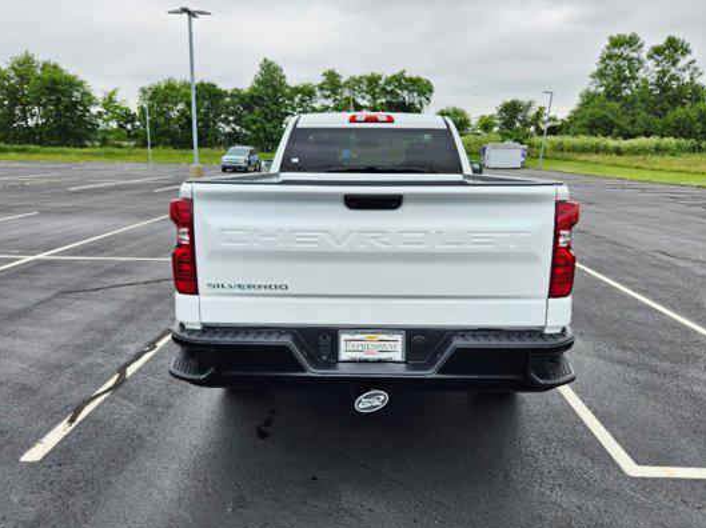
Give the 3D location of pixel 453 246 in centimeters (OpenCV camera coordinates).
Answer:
(50, -9, 249)

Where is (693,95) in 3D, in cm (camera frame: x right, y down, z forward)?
(5319, -2639, 7629)

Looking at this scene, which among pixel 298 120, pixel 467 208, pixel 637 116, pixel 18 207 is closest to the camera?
pixel 467 208

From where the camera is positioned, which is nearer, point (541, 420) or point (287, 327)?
point (287, 327)

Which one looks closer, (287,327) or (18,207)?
(287,327)

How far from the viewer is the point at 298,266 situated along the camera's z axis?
2.54m

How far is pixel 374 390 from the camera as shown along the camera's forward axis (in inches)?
106

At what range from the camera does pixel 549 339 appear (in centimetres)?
257

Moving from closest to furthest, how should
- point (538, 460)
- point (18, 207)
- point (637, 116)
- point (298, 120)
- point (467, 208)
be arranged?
point (467, 208)
point (538, 460)
point (298, 120)
point (18, 207)
point (637, 116)

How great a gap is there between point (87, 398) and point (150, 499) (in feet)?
4.75

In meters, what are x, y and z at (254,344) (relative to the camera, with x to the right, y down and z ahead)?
(-0.50, 0.41, 2.54)

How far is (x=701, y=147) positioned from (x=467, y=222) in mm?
74841

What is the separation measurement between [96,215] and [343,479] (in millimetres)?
12890

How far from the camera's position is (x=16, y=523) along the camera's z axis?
254 cm

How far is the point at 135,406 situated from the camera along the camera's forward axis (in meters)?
3.69

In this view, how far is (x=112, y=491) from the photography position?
2.78 m

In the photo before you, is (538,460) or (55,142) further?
(55,142)

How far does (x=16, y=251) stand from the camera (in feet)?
29.5

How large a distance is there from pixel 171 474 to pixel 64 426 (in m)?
1.05

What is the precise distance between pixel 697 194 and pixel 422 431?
2498 centimetres

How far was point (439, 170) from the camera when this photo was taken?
4.42 metres

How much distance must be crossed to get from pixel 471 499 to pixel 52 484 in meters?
2.34

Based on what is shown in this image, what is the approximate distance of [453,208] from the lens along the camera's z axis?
8.16ft
